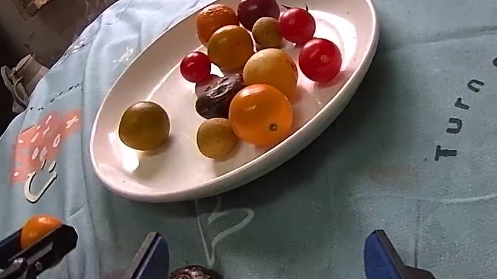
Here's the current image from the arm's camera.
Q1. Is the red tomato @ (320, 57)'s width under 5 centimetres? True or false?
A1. True.

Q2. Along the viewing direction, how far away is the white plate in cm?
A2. 25.1 centimetres.

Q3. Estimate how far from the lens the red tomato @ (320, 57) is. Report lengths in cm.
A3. 22.5 centimetres.

